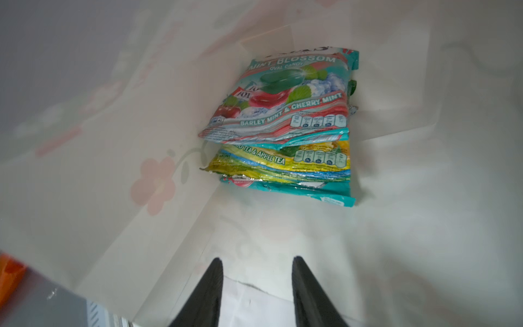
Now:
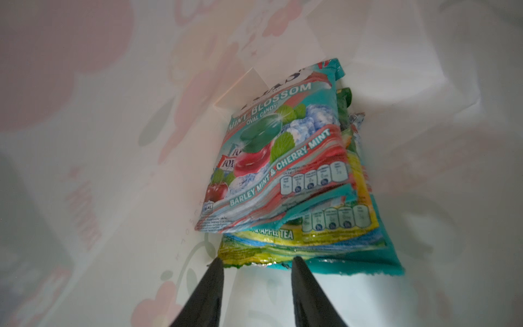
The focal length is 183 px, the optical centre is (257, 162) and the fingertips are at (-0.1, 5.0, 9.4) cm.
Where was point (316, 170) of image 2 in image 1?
[323, 116]
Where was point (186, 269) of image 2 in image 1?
[184, 160]
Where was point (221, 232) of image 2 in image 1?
[225, 143]
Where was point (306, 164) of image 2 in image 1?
[316, 112]
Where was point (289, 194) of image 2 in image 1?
[297, 127]
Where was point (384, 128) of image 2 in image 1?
[367, 123]
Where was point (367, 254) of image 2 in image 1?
[336, 184]
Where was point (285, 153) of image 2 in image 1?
[301, 99]
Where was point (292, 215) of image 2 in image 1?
[295, 141]
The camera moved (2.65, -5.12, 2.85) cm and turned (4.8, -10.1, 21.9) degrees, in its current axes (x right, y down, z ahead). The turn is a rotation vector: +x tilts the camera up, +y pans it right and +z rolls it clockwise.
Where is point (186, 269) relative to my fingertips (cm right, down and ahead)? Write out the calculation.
In image 1: (184, 160)
Lens distortion: small, but non-square pixels can throw off triangulation
Estimated depth: about 15.0 cm
Right of the camera: about -5.8 cm
Down from the camera: about 8.2 cm
Offset = (right, down, depth) - fingertips = (-5.8, 8.2, 15.0) - (-0.1, 5.0, 9.4) = (-5.7, 3.2, 5.6) cm
Between the fingers? no
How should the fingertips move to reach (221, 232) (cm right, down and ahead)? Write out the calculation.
In image 1: (225, 143)
Lens distortion: small, but non-square pixels can throw off triangulation
Estimated depth: about 15.1 cm
Right of the camera: about -3.0 cm
Down from the camera: about 5.4 cm
Offset = (right, down, depth) - fingertips = (-3.0, 5.4, 15.1) - (-0.1, 5.0, 9.4) = (-2.9, 0.4, 5.7) cm
Between the fingers? no
